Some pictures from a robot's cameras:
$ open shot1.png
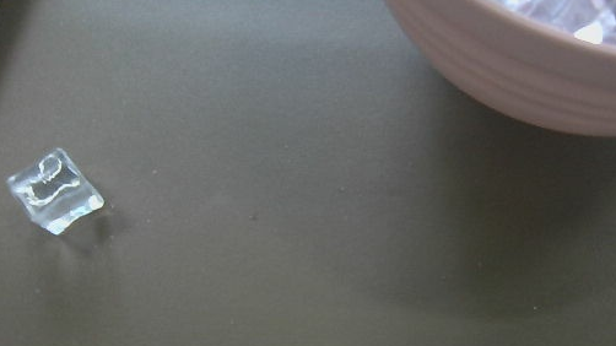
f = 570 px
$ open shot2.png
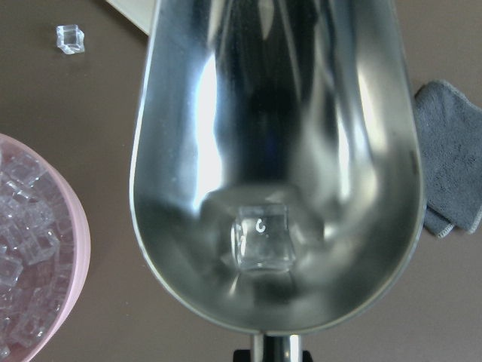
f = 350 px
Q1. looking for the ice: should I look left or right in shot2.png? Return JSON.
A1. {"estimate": "left"}

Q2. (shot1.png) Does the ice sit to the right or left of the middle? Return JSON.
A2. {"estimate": "left"}

